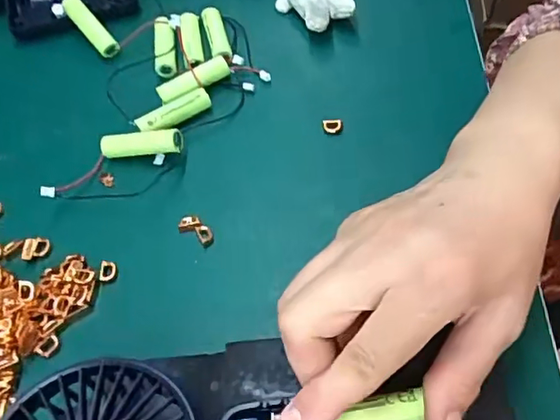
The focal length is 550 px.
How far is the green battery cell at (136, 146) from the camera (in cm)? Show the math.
Edge pixels: (99, 147), (182, 140)
True size ≈ 5.3 cm
Size in the image = √((182 - 99)² + (147 - 140)²) = 83 px
Distance from the camera = focal length × true size / size in the image = 550 × 5.3 / 83 = 35.1 cm
